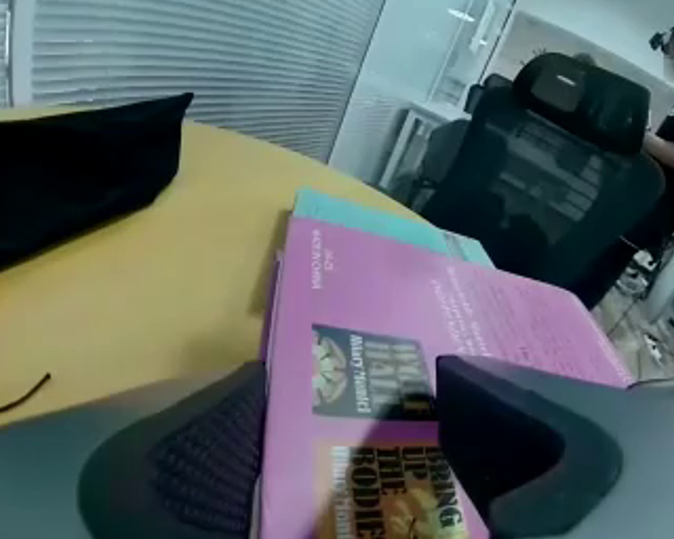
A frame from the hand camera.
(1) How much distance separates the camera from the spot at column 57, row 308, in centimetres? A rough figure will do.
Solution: 18 centimetres, roughly.
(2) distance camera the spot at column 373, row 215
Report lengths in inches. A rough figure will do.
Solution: Approximately 14 inches.
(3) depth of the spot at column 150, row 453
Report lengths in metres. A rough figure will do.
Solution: Roughly 0.05 metres from the viewpoint.
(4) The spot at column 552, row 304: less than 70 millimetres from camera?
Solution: no
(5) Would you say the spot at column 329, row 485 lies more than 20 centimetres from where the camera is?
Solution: no
